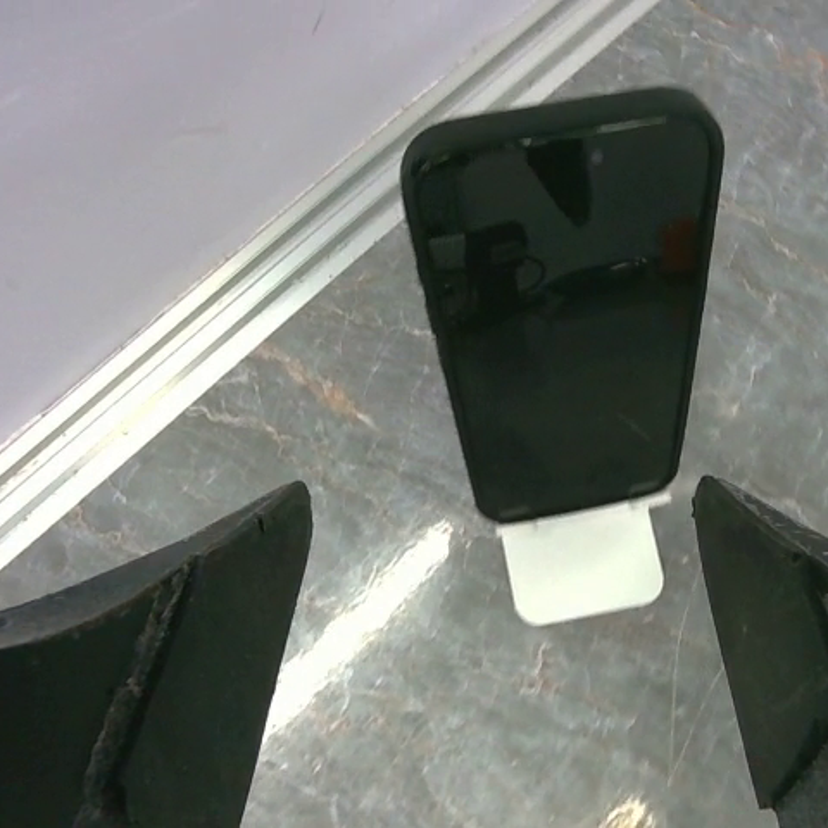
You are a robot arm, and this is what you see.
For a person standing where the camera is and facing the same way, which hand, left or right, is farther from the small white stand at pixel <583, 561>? left
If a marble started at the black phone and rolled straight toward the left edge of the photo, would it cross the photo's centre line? yes
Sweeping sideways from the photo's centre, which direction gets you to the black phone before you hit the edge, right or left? right
